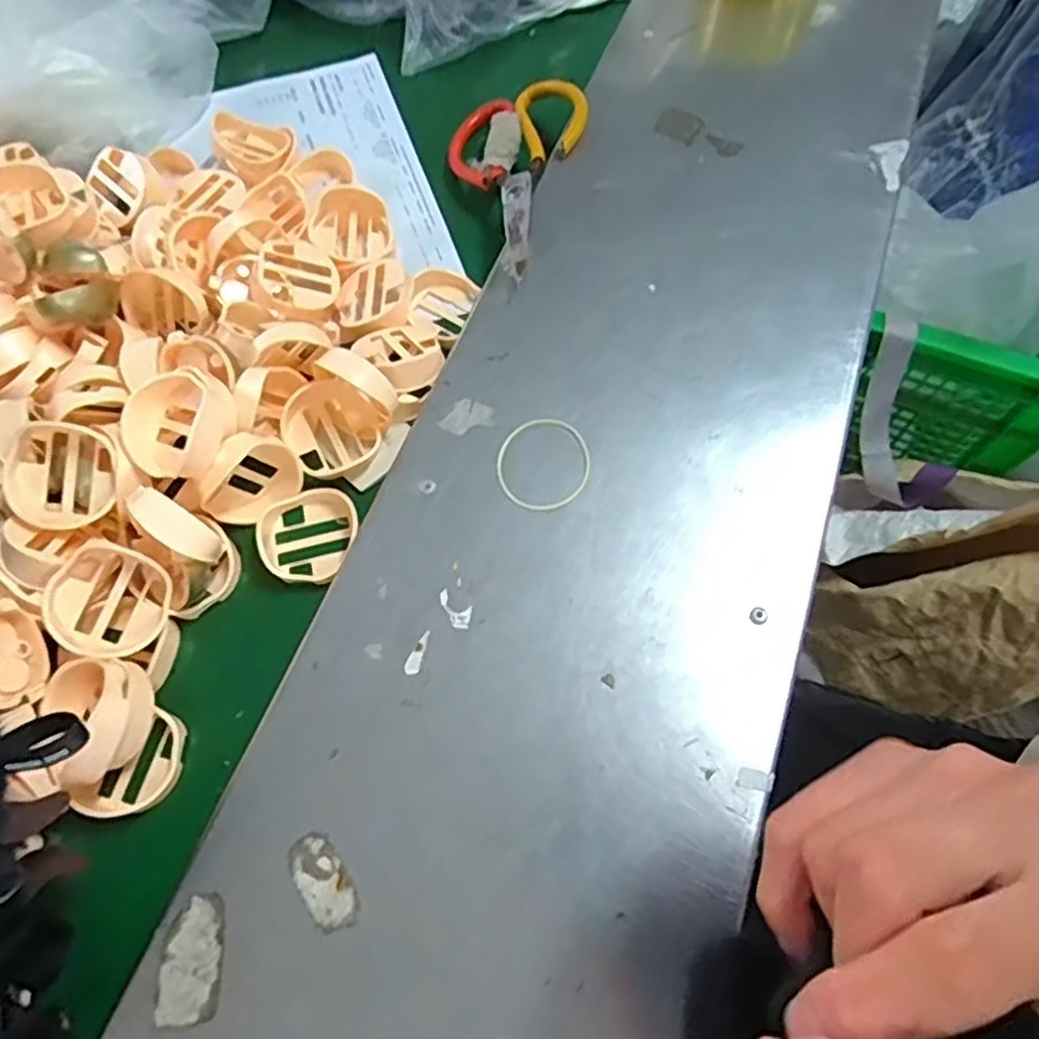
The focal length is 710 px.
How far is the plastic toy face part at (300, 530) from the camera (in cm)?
41.1
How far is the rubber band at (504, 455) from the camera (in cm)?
40.9
